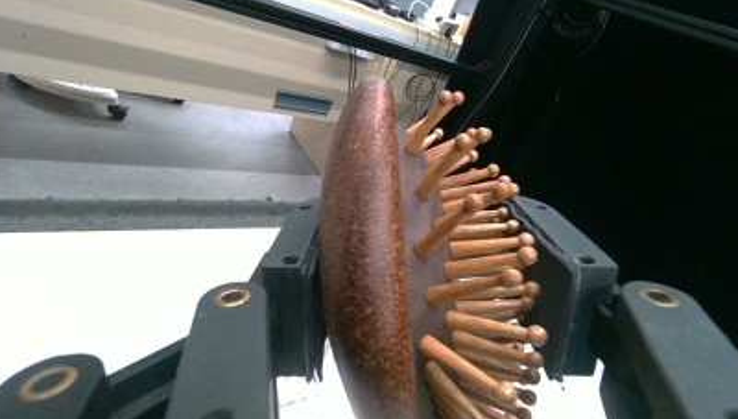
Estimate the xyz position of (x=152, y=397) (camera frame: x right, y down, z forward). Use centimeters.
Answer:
(-3.5, 3.0, 6.5)

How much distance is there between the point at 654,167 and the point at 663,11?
1.305 ft

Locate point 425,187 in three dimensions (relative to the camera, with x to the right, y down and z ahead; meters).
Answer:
(0.014, -0.006, 0.099)

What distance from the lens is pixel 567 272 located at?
7.8 cm

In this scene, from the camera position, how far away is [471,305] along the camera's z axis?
0.09 m

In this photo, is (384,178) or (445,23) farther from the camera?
(445,23)

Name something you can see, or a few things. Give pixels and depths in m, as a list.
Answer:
- hairbrush (377,261): 0.070 m

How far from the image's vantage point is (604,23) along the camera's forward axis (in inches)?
45.22

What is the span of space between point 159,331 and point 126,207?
3.719ft

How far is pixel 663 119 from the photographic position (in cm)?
105.3

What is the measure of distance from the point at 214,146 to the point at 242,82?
1.616 ft

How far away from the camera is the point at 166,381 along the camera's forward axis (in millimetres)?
69

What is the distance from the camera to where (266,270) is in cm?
7.9

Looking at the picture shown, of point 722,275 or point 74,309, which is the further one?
point 722,275

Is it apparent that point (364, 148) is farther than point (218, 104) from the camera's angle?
No

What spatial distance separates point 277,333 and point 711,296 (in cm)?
129.5

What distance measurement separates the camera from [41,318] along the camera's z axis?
239 millimetres

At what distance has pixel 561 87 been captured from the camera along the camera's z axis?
1.29m
